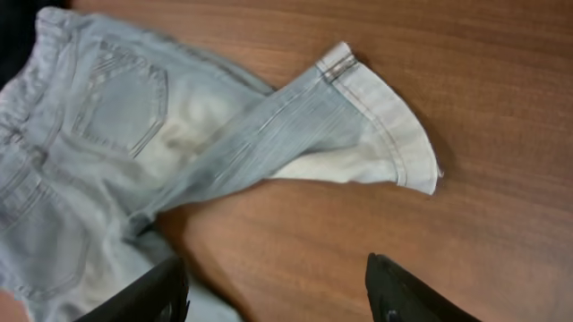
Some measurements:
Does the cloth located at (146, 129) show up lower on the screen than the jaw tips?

no

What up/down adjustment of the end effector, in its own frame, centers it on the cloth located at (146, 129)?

down by 1.7 inches

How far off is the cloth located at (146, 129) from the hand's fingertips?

about 12.6 inches

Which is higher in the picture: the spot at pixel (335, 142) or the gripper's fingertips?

the spot at pixel (335, 142)

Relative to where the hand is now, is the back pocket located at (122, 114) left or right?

left

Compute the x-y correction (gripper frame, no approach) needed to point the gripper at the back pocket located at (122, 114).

left by 8.2 inches, then down by 1.1 inches

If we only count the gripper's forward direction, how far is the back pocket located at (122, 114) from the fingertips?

about 11.2 inches

